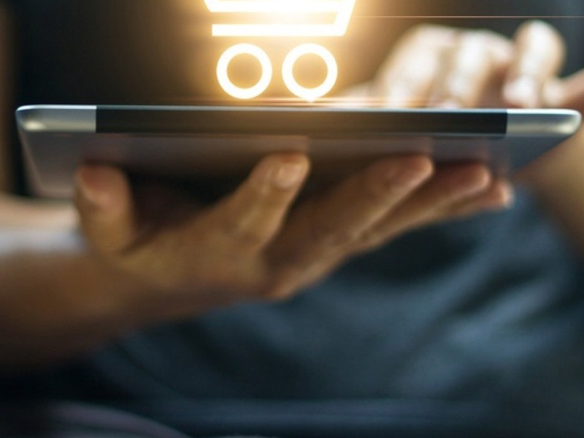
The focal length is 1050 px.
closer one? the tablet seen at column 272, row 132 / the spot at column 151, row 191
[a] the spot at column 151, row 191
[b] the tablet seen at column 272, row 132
[b]
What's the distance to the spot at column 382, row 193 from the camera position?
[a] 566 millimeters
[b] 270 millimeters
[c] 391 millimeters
[c]
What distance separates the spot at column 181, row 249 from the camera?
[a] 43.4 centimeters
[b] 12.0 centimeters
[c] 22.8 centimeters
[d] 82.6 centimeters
[a]
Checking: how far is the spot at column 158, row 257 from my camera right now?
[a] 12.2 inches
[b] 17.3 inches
[b]
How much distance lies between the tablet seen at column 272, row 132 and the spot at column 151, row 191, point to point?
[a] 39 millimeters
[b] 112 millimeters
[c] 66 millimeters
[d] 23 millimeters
[b]
